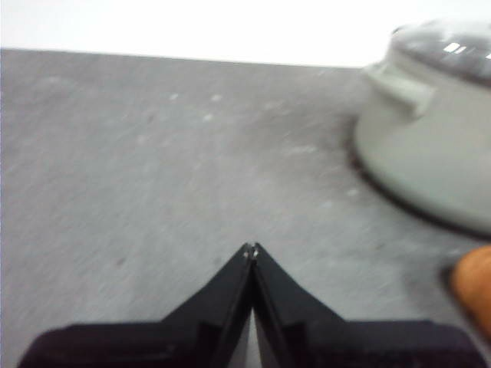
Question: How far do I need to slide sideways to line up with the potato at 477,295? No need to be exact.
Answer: 16 cm right.

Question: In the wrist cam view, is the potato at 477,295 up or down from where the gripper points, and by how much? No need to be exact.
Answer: 9 cm down.

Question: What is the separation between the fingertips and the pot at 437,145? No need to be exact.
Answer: Around 23 cm.

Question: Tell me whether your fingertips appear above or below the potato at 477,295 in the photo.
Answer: Above.

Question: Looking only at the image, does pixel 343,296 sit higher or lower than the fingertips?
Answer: Lower.

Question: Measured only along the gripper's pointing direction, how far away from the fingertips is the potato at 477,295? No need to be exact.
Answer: Around 9 cm.

